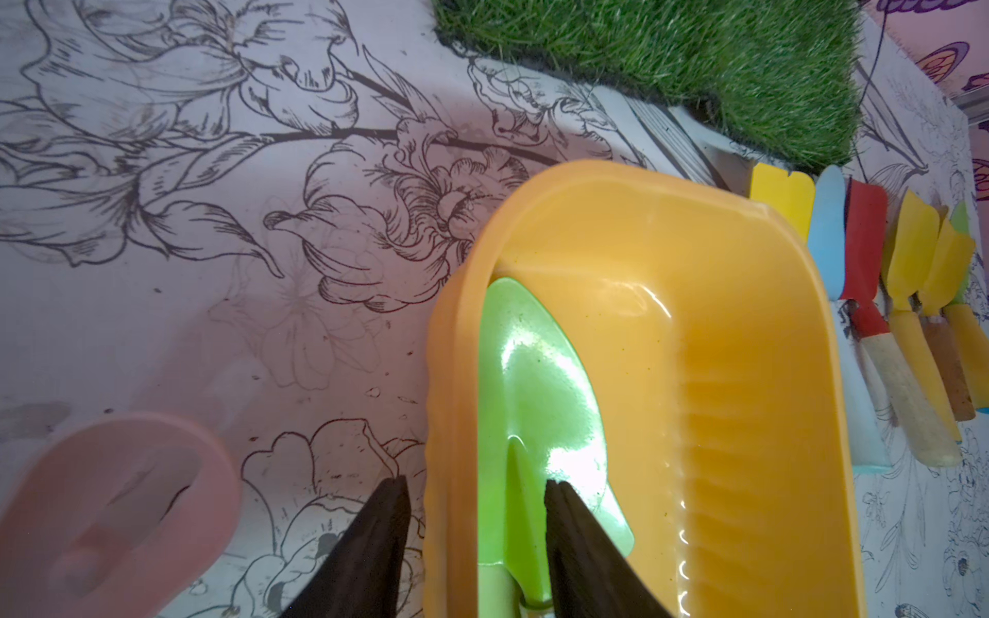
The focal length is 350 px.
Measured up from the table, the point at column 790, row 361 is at 0.057m.
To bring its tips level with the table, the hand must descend 0.042m.
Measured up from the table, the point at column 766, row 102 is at 0.023m.
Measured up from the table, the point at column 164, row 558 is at 0.035m.
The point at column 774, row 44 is 0.027m above the table.
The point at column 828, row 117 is 0.024m above the table.
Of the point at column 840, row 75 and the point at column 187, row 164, the point at column 840, row 75 is higher.
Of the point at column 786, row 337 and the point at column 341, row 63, the point at column 786, row 337 is higher.
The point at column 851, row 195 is 0.017m above the table.
